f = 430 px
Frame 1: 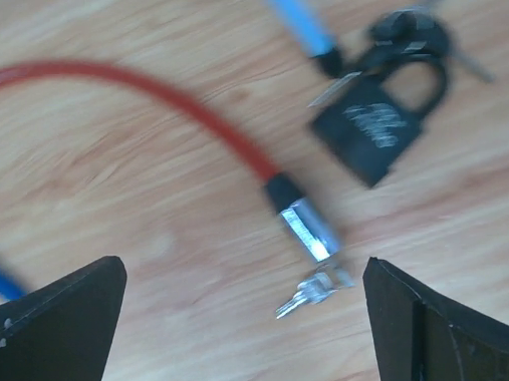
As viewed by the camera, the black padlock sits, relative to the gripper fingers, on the right.
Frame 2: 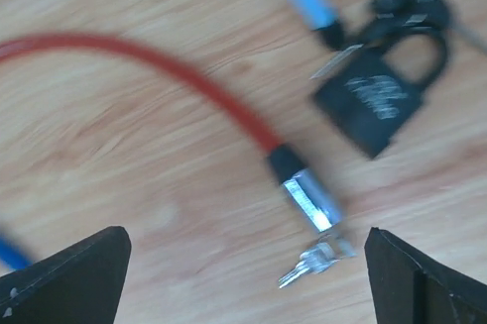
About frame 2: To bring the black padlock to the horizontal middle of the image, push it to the left.
